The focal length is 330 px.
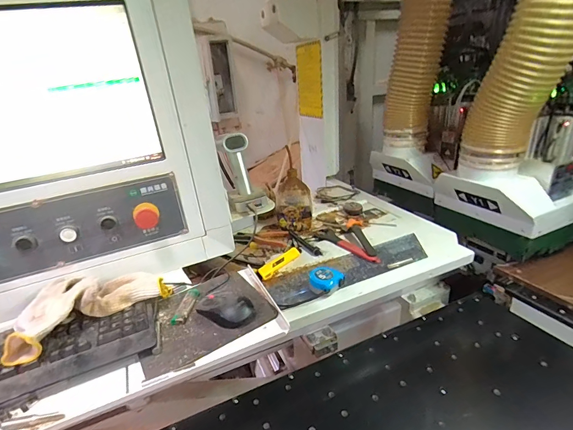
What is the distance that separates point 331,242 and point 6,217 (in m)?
0.735

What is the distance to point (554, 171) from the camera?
91.5 centimetres

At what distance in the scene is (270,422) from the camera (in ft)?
2.021

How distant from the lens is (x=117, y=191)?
1.910ft

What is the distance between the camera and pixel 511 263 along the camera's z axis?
996mm

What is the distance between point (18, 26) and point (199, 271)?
57.6 centimetres

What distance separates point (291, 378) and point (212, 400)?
438mm

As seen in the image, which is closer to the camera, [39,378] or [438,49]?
[39,378]

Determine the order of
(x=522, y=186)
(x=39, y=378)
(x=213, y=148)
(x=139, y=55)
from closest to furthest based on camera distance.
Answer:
(x=39, y=378), (x=139, y=55), (x=213, y=148), (x=522, y=186)

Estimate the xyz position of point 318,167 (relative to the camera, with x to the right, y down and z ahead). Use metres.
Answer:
(0.152, -0.227, 1.578)

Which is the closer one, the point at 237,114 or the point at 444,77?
the point at 444,77

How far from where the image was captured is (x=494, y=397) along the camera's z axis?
636mm

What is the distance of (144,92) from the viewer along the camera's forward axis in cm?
55.2

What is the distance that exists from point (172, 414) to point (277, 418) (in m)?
0.486

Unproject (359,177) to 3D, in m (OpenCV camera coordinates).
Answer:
(0.422, -0.217, 1.915)

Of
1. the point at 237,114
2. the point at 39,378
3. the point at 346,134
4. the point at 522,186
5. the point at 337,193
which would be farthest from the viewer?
the point at 237,114

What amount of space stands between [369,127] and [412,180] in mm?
634

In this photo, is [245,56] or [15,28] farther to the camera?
[245,56]

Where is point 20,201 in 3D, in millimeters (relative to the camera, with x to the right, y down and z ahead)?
(-436, -22, 523)

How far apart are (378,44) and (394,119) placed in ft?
2.058

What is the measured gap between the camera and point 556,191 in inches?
37.59

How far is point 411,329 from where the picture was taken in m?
0.813

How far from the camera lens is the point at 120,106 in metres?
0.548
